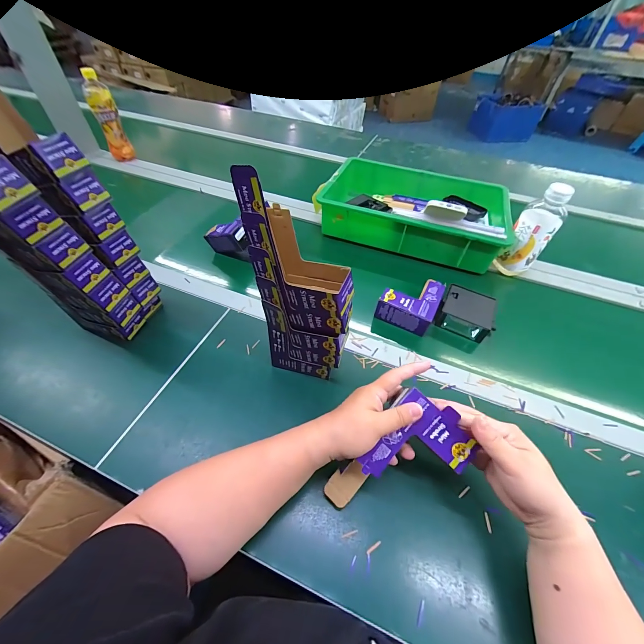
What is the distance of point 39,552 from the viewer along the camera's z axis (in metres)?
0.353

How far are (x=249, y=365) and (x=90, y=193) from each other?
1.020 ft

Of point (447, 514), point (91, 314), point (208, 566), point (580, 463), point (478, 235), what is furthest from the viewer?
point (478, 235)

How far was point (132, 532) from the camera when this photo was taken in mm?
263

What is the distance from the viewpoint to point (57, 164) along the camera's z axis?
0.333m

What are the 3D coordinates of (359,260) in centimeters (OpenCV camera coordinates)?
(9.4, -15.5, 73.7)

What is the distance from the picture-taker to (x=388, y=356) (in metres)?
0.490

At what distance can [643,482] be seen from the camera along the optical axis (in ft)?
1.237

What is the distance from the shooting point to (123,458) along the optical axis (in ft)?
1.226

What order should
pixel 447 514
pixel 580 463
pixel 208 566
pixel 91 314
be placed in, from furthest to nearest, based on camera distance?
pixel 91 314, pixel 580 463, pixel 447 514, pixel 208 566

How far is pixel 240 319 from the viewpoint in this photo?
531 mm

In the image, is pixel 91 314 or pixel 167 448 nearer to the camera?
pixel 167 448

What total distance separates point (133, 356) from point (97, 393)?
0.076m

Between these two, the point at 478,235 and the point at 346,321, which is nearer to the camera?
the point at 346,321

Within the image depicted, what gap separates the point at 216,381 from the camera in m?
0.448

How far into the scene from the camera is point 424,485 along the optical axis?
36.5cm

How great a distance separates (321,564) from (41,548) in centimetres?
34.4

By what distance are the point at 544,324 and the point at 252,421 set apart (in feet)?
2.076

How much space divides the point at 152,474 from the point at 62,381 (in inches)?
8.08

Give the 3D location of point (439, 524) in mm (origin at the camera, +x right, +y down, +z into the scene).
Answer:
(138, 240, 343)

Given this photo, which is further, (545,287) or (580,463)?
(545,287)

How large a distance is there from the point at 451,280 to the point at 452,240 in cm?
10.3

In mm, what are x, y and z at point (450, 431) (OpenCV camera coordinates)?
(142, 121, 321)
